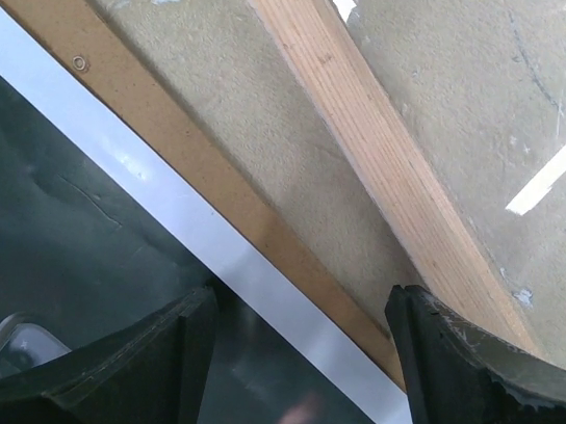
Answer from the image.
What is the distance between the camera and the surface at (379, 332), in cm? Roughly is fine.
15 centimetres
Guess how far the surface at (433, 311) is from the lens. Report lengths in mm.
114 millimetres
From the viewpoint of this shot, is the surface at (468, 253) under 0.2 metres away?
Yes
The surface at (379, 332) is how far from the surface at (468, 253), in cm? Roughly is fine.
4 centimetres
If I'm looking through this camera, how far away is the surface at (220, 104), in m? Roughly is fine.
0.14 metres
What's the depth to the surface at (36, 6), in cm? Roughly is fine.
14 centimetres
